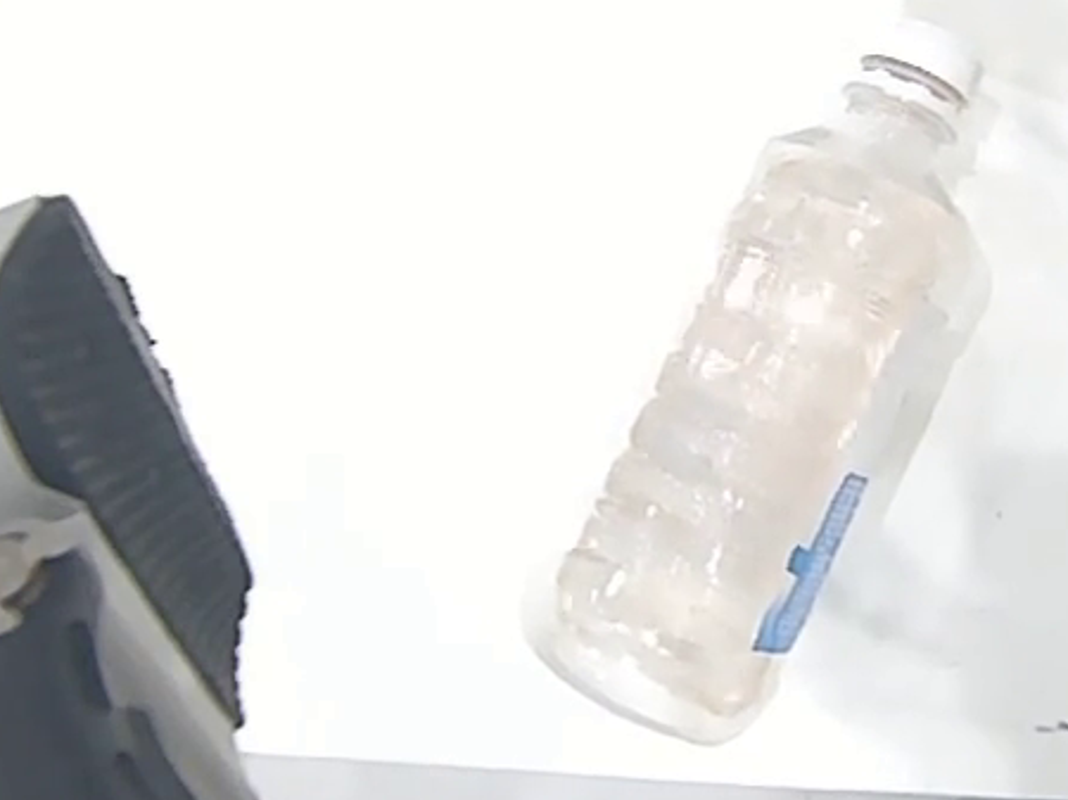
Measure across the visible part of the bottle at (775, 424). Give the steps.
Actual size: about 17.8 cm
Endpoints: (633, 715), (962, 47)
Apparent size = sqrt((962 - 633)^2 + (715 - 47)^2) = 745 px
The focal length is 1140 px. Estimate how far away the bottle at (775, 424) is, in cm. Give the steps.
Depth = focal length * actual size / apparent size = 1140 * 17.8 / 745 = 27.2 cm
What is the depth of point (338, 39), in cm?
36.1
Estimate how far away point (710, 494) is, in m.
0.262
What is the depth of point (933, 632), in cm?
30.5
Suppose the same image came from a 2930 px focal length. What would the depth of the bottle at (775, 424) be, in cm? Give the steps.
Depth = focal length * actual size / apparent size = 2930 * 17.8 / 745 = 70.0 cm
